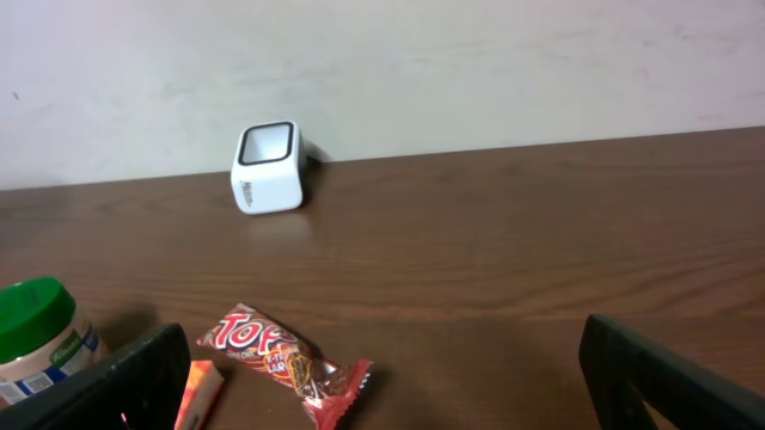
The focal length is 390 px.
Determine the left-right offset of the snack packet at pixel [245, 336] from the fingertips. Use cm.

Left: 10.1 centimetres.

How much more forward travel do the fingers need to be level with the snack packet at pixel [245, 336]? Use cm.

About 15.3 centimetres.

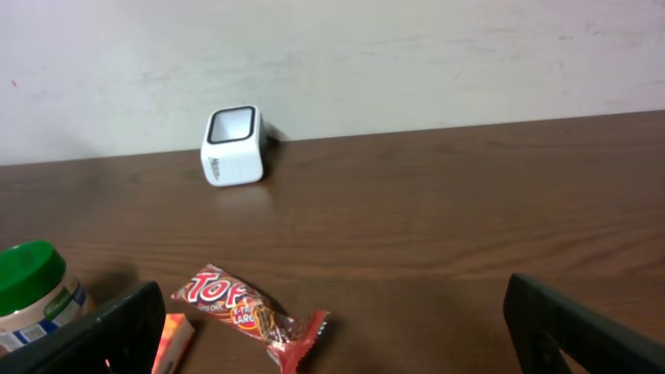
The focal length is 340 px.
Determine the left-right offset of the snack packet at pixel [215, 291] from the fingertips. Use cm.

Left: 9.9 centimetres.

How much more forward travel do the fingers need to be level with the snack packet at pixel [215, 291]? Use cm.

About 15.2 centimetres.

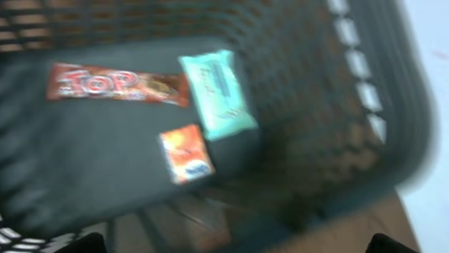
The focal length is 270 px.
Determine the left-right offset of the snack packet at pixel [219, 100] from the fingertips. Use cm.

Left: 2.2 centimetres.

How much more forward travel do the fingers need to be level with the snack packet at pixel [219, 100]? Use cm.

About 34.4 centimetres.

